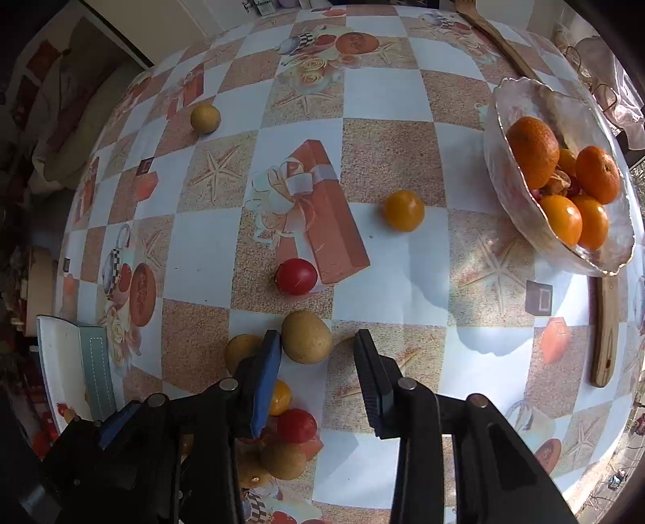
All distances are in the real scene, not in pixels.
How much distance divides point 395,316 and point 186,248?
5.74 inches

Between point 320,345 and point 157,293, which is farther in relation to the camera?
point 157,293

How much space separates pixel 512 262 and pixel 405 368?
0.089 meters

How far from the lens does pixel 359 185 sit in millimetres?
137

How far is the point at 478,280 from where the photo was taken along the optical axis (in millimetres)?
116

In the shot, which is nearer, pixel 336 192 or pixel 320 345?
pixel 320 345

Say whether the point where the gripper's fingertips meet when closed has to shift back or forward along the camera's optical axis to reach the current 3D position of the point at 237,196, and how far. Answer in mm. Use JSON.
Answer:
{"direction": "forward", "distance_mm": 27}

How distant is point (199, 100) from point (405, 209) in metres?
0.233

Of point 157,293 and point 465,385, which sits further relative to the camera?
point 157,293

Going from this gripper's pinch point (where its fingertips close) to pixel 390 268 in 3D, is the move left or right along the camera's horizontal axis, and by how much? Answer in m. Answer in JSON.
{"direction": "right", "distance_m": 0.038}

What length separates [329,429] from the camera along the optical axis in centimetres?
12.4

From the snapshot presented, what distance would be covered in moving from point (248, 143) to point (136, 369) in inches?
8.23

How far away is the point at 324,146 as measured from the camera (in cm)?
14.6

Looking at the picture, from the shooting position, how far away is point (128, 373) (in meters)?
0.166

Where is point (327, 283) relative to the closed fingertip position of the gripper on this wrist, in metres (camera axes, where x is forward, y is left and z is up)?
(0.006, -0.005, 0.032)

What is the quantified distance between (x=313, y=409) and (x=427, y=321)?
80 millimetres

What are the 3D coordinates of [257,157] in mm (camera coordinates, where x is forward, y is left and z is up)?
(157, 42, 82)

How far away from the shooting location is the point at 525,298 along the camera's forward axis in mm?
107

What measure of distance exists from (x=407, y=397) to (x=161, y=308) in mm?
175

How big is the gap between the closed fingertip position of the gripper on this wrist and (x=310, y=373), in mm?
19

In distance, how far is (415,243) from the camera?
0.416 ft

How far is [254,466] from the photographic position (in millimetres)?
114

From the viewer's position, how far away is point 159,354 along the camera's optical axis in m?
0.158

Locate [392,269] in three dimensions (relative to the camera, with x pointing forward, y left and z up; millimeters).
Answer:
(128, -40, 3)

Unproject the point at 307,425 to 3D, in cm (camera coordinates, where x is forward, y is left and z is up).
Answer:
(11.4, 0.5, -7.9)
